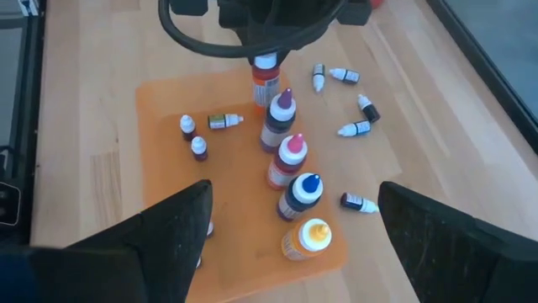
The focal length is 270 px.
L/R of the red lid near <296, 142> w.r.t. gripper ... Right
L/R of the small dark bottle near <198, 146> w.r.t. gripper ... Left
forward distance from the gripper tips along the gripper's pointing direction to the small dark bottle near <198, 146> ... 8.4 inches
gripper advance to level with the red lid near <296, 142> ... 6.2 inches
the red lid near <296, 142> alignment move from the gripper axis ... 0.6 inches to the right, 1.2 inches down
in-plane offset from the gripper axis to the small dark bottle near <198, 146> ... 3.7 inches to the left, 2.1 inches down
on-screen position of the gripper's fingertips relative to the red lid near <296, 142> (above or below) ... Below
